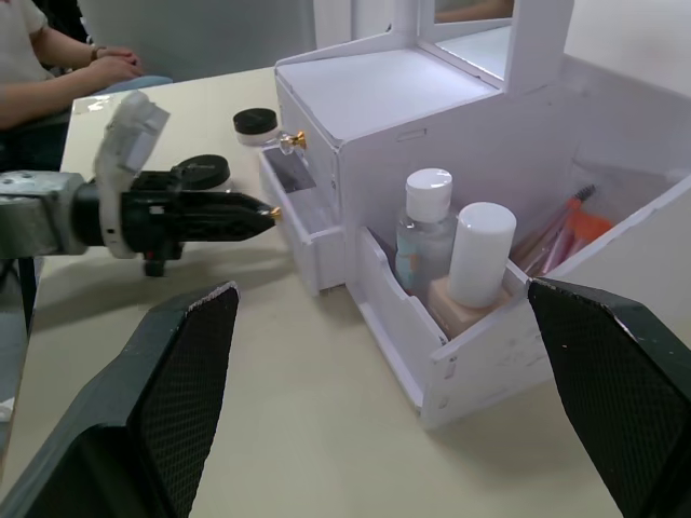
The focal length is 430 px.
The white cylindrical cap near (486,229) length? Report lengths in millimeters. My estimate is 49 millimetres.
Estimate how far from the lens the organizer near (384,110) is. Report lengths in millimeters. The camera is 264 millimetres from the organizer near (384,110).
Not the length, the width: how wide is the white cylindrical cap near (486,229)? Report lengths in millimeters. Best guess: 23 millimetres.
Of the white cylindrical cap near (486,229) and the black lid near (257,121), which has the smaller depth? The white cylindrical cap is closer.
